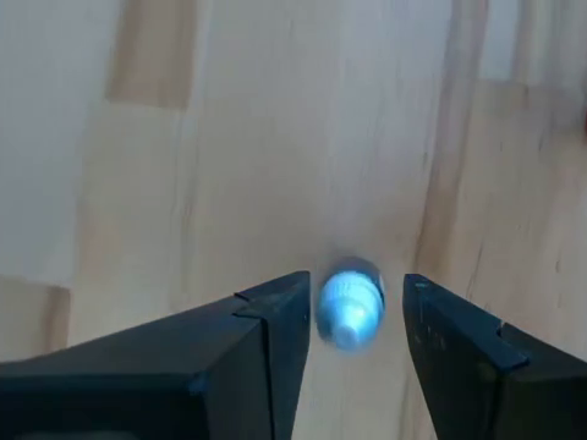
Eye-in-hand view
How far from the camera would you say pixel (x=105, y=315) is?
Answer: around 148 millimeters
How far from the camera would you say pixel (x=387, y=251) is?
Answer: around 125 millimeters
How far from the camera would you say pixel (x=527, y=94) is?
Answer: around 113 millimeters
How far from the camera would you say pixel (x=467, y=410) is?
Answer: around 66 millimeters
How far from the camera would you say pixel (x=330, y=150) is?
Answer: around 127 millimeters
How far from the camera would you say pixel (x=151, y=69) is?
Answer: around 138 millimeters
